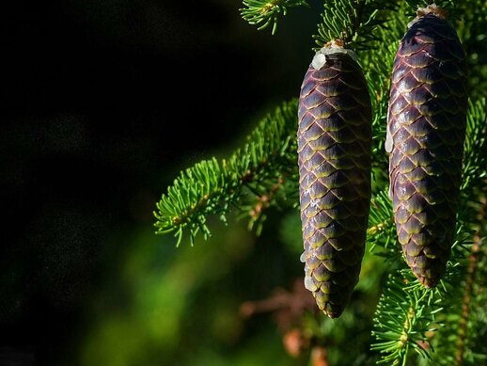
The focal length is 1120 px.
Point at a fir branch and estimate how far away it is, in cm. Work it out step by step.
Position in the image: (231, 178)
Endpoints: (158, 232), (295, 127)
Size in the image = √((295 - 158)² + (232 - 127)²) = 173 px
Real size ≈ 9.3 cm
Depth = focal length · real size / size in the image = 1120 · 9.3 / 173 = 60.2 cm
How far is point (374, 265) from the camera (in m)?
0.724
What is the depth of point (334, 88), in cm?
48.8
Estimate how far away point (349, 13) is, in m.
0.503
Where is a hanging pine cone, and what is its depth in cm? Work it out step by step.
Position in the image: (426, 140)
Endpoints: (423, 284), (432, 7)
Size in the image = √((432 - 423)² + (284 - 7)²) = 277 px
Real size ≈ 11.5 cm
Depth = focal length · real size / size in the image = 1120 · 11.5 / 277 = 46.5 cm
